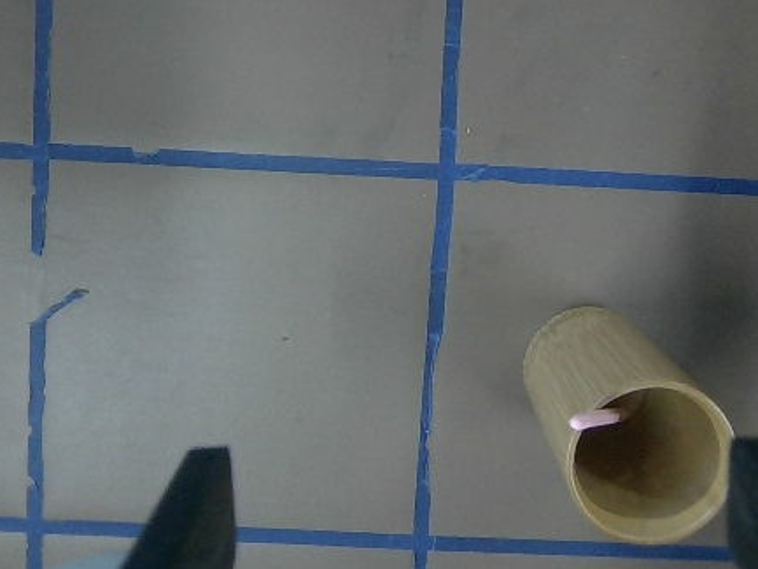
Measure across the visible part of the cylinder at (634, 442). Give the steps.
Physical span: about 13.7 cm
Edges: (533, 341), (710, 518)
Span in the image = sqrt((710 - 533)^2 + (518 - 341)^2) = 250 px
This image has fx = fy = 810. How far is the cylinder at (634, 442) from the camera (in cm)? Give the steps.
Depth = focal length * physical span / span in the image = 810 * 13.7 / 250 = 44.4 cm
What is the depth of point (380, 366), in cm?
51.1
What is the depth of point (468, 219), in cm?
50.3
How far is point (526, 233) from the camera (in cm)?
50.4
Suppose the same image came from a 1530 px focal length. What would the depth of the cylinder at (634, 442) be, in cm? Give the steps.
Depth = focal length * physical span / span in the image = 1530 * 13.7 / 250 = 83.8 cm
